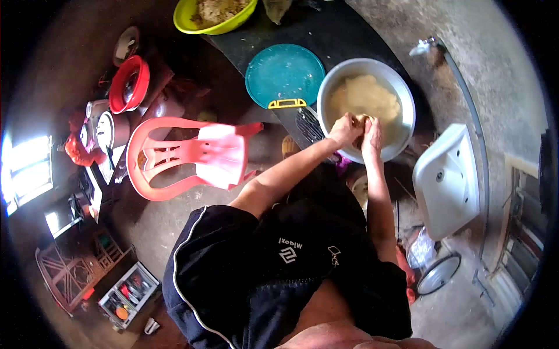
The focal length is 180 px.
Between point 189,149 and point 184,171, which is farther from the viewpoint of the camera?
point 184,171

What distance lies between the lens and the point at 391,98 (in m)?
0.54

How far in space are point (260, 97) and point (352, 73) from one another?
1.183 feet

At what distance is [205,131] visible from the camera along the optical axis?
980 millimetres

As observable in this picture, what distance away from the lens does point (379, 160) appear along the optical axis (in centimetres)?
43.2

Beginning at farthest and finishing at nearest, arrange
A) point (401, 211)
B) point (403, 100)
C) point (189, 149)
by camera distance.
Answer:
point (401, 211) > point (189, 149) > point (403, 100)

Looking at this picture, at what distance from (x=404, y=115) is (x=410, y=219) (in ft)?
4.28

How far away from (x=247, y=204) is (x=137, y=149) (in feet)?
2.50

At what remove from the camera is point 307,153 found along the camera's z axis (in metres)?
0.41

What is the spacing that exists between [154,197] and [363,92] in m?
1.08

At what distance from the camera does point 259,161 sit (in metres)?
1.47

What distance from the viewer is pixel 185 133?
4.497 ft

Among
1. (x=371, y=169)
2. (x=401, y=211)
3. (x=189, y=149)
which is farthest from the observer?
(x=401, y=211)

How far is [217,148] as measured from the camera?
1.02 metres

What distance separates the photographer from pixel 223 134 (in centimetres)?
97.9

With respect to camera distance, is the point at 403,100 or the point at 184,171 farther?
the point at 184,171

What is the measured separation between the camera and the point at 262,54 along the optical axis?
1.948 feet

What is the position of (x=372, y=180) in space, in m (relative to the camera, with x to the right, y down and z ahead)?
(0.237, 0.018, 0.417)

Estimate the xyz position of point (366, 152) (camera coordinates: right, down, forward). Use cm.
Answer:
(23.0, -5.5, 43.1)

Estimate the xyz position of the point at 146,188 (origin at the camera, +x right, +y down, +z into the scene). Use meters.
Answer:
(-0.687, 0.076, 0.735)

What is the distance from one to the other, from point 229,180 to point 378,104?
870mm

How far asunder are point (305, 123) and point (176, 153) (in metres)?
0.76

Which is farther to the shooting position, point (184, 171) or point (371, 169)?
point (184, 171)
